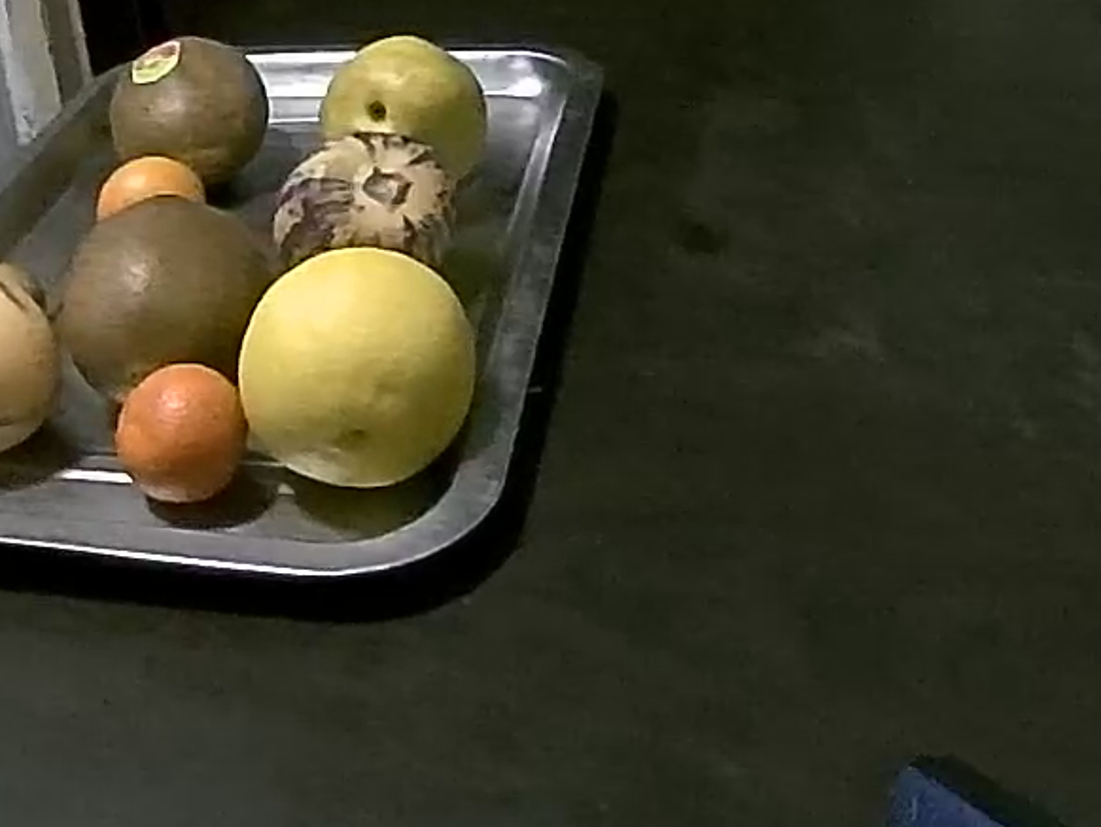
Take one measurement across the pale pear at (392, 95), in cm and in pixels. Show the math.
Actual span: about 5.3 cm
Opposite edges: (334, 74), (487, 129)
Apparent span = sqrt((487 - 334)^2 + (129 - 74)^2) = 163 px
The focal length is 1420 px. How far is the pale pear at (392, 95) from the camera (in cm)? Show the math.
Depth = focal length * actual span / apparent span = 1420 * 5.3 / 163 = 46.2 cm
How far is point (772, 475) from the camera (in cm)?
34.9
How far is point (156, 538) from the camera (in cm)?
32.8
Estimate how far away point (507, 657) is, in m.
0.307
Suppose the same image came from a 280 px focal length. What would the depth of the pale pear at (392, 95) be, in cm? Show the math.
Depth = focal length * actual span / apparent span = 280 * 5.3 / 163 = 9.1 cm
